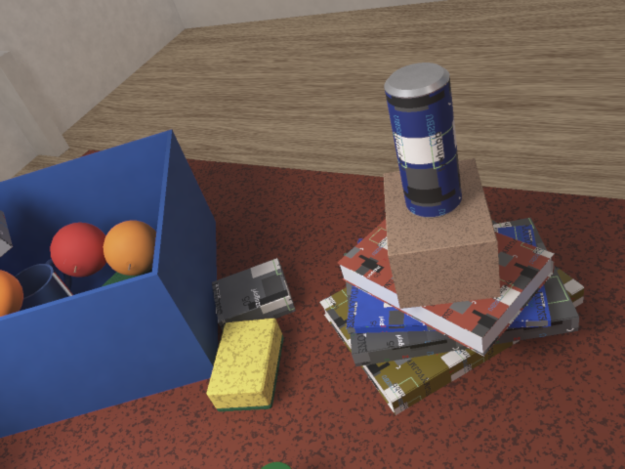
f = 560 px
[INFO] camera-to-can @ [425, 138] distance: 0.467 metres
[INFO] which farther the box @ [442, 246] or the spot at [96, 223]: the spot at [96, 223]
[INFO] estimated depth of the sponge @ [246, 365]: 0.609 metres
[INFO] the spot at [56, 191] to the can @ [425, 138] straight line: 0.573 metres
[INFO] the spot at [48, 300] behind the spot at [165, 235] (depth): 0.124 metres
[INFO] the spot at [162, 253] distance from lens: 0.582 metres
[INFO] range offset the spot at [56, 191] behind the spot at [369, 240]: 0.170 metres
